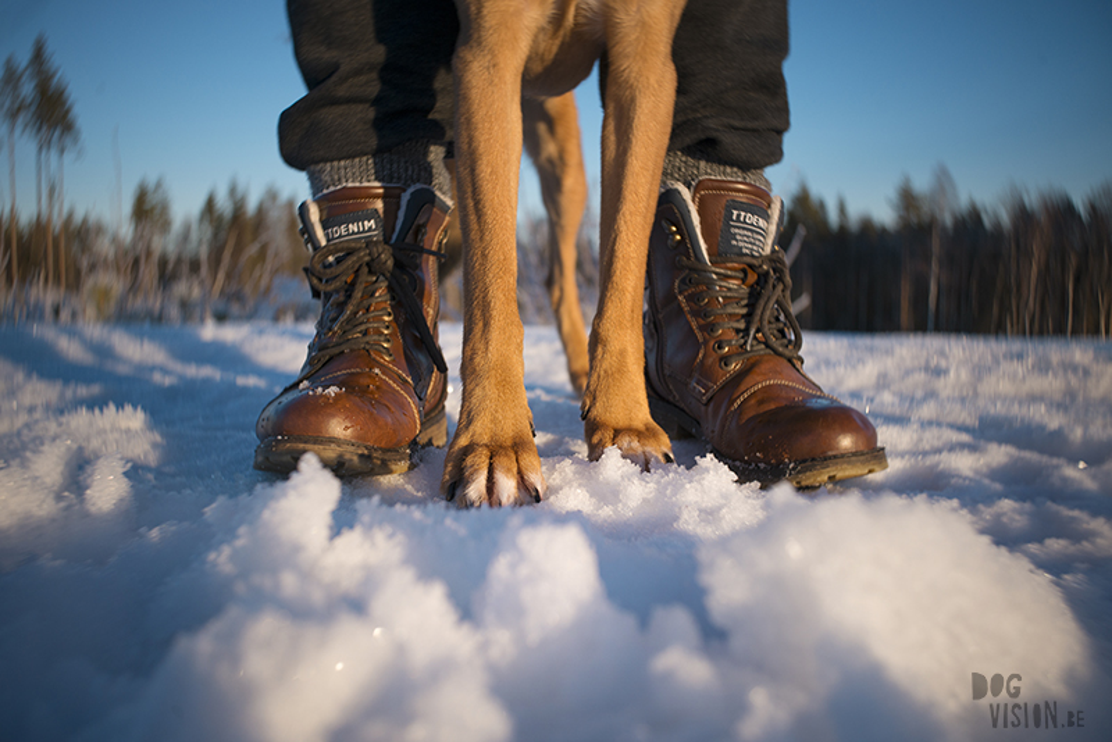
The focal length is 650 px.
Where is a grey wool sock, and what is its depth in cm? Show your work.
Pixel: (387, 170)
Edges: (306, 174), (444, 166)
Apparent size = sqrt((444 - 306)^2 + (174 - 166)^2) = 138 px
Physical size ≈ 10.4 cm
Distance = focal length * physical size / apparent size = 650 * 10.4 / 138 = 49.0 cm
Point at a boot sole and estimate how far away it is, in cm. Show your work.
Pixel: (774, 473)
Edges: (652, 417), (883, 470)
Apparent size = sqrt((883 - 652)^2 + (470 - 417)^2) = 237 px
Physical size ≈ 12.7 cm
Distance = focal length * physical size / apparent size = 650 * 12.7 / 237 = 34.8 cm
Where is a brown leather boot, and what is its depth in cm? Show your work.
Pixel: (740, 343)
Edges: (670, 188), (801, 485)
Apparent size = sqrt((801 - 670)^2 + (485 - 188)^2) = 325 px
Physical size ≈ 21.8 cm
Distance = focal length * physical size / apparent size = 650 * 21.8 / 325 = 43.6 cm
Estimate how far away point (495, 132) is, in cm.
39.1
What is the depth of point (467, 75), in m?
0.394
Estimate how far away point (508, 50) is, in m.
0.394
